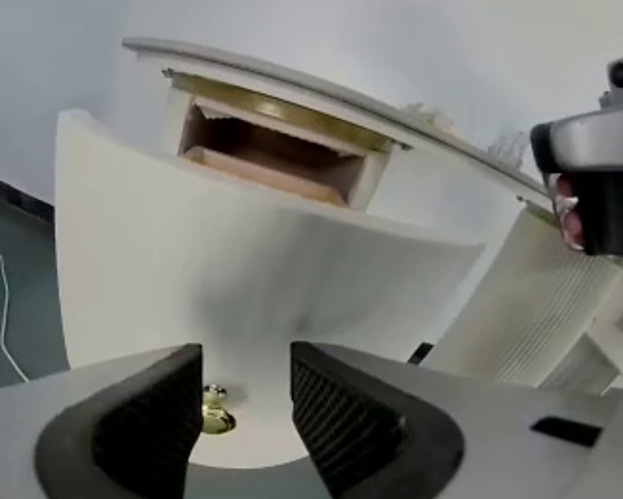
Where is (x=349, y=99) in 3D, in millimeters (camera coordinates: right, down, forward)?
(38, -131, 236)

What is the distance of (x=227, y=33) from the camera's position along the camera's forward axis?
661mm

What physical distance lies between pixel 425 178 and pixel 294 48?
1.730 ft

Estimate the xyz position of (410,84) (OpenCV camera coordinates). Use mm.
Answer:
(308, -466, 760)

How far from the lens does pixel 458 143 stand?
0.295 meters

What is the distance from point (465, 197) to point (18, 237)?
1.610 m

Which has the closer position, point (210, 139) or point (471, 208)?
point (210, 139)

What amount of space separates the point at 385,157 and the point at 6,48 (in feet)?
4.767

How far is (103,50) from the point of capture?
2.084ft

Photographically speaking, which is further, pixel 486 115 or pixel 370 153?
pixel 486 115

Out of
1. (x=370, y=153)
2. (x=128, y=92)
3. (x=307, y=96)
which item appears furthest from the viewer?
(x=128, y=92)

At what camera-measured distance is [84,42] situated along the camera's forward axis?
611mm

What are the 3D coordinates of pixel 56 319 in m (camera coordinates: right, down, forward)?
(-0.737, 0.240, 0.644)

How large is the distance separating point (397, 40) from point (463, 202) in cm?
51.3

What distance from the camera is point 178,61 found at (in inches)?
8.64

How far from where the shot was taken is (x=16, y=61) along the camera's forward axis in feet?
1.934

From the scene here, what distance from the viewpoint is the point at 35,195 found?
2.795 ft

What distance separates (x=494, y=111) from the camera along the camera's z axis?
0.800 meters

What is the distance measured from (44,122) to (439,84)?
54.99 inches

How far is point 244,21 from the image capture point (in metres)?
0.649

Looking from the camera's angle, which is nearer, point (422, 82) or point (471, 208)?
point (422, 82)

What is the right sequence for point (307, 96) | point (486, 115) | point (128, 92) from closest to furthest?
point (307, 96)
point (128, 92)
point (486, 115)

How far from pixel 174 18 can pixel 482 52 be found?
94.9cm
